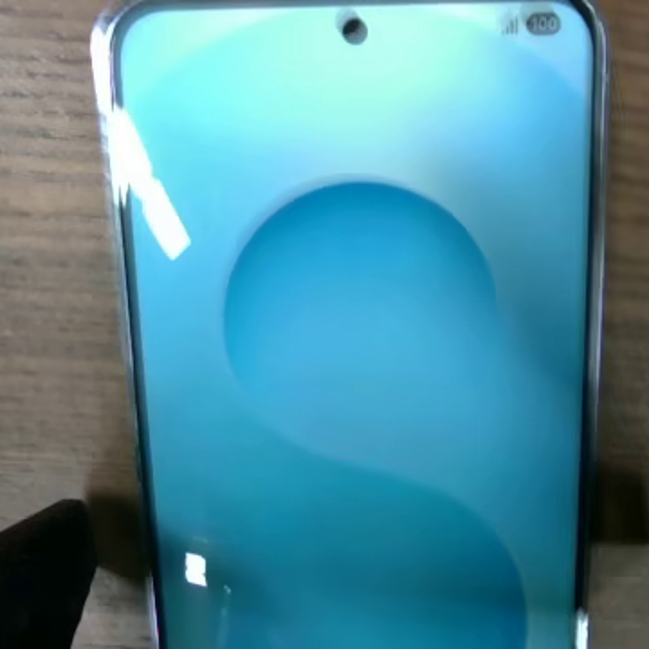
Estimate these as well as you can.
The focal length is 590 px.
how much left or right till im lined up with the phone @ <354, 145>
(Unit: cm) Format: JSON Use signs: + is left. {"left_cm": 0.3}
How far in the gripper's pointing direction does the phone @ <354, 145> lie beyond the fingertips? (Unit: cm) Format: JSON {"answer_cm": 1.9}
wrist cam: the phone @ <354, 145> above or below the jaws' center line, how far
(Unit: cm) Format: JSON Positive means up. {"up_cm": 5.8}
